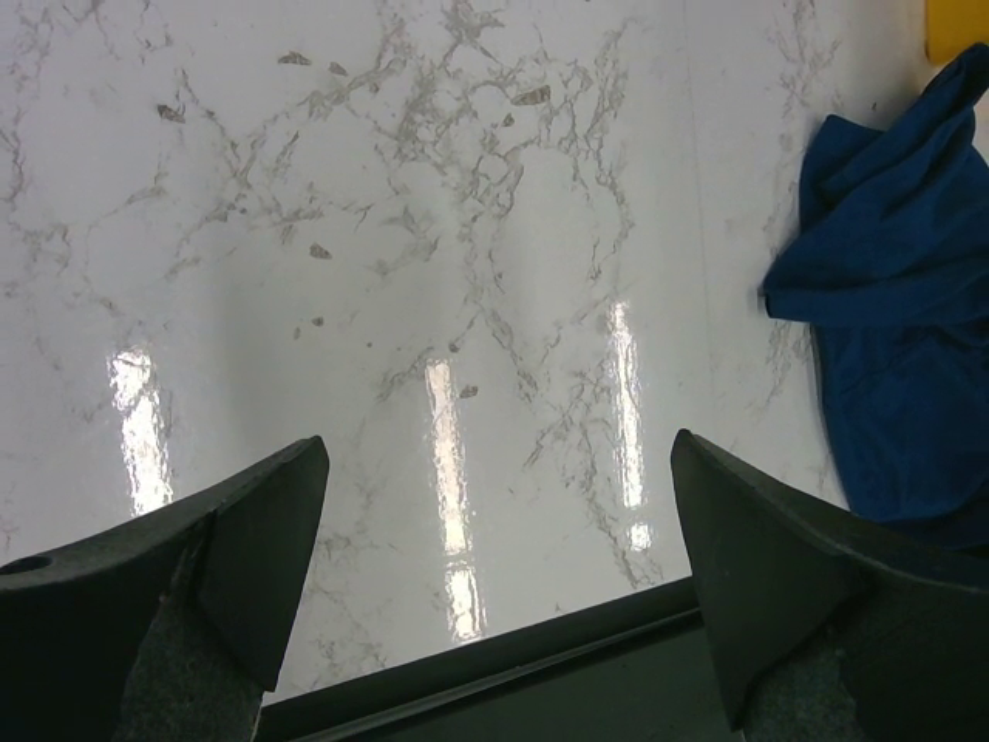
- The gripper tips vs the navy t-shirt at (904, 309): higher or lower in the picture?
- lower
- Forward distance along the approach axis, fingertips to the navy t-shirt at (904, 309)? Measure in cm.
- roughly 22.0 cm
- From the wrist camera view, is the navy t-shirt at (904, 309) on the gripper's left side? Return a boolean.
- false
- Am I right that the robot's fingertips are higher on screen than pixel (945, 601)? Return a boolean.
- true
